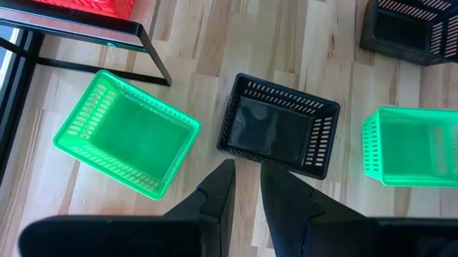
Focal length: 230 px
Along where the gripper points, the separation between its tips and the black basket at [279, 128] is 25.6 centimetres.
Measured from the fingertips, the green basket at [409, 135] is 40.4 centimetres away.
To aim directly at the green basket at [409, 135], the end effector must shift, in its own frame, down.
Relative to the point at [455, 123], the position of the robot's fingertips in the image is lower.
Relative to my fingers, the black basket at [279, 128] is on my right.
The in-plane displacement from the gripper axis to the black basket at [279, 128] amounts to 6.7 centimetres right and 6.8 centimetres down.
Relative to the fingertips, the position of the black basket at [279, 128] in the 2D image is higher.
